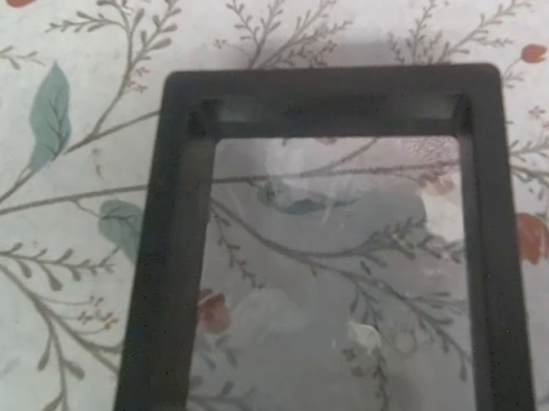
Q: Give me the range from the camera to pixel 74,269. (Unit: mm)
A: 140 mm.
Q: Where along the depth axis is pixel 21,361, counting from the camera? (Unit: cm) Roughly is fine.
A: 14 cm.
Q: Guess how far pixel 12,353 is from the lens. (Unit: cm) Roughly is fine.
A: 14 cm.
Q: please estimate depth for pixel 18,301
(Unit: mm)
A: 139 mm.
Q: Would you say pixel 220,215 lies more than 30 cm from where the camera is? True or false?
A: False.
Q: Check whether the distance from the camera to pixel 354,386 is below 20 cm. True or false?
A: True.
